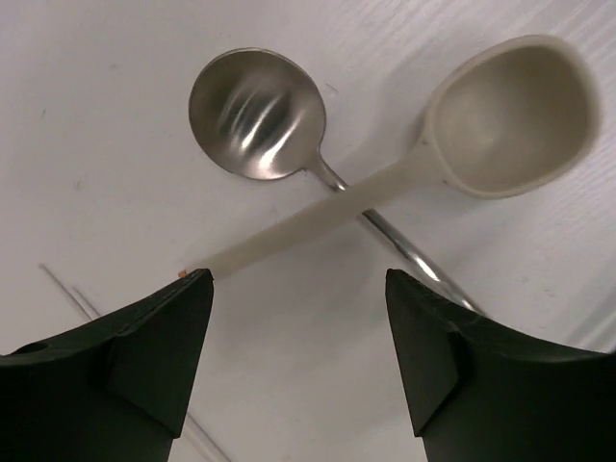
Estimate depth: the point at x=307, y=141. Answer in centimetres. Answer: 14.7
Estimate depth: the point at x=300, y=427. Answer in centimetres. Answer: 21.0
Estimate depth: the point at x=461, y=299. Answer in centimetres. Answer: 16.3
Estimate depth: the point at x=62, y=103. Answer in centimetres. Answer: 17.1
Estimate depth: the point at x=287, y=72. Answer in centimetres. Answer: 13.6
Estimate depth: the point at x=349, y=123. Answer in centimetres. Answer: 14.8
